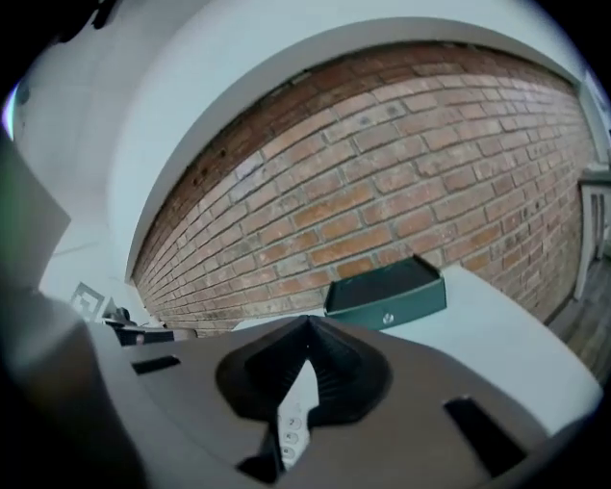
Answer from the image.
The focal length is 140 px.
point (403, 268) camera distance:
31.5 cm
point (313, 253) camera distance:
42.3 cm
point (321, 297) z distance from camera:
44.2 cm
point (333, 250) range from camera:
40.3 cm
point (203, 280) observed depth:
62.0 cm
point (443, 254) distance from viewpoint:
31.1 cm
